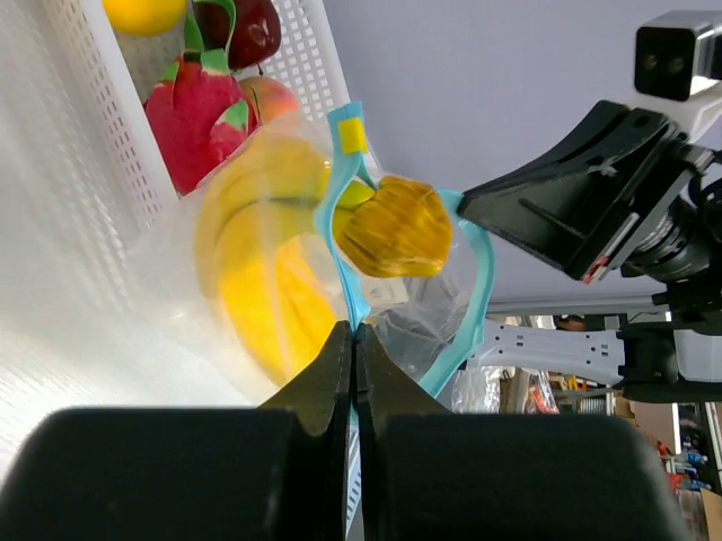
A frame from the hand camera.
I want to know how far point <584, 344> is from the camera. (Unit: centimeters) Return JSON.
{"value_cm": 56.6}

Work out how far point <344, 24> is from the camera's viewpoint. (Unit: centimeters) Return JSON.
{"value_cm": 66.7}

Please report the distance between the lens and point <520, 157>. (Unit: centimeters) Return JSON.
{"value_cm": 73.5}

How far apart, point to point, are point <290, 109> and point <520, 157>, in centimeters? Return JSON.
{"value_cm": 45.3}

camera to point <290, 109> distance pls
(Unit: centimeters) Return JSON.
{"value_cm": 43.3}

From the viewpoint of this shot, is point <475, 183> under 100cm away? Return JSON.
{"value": true}

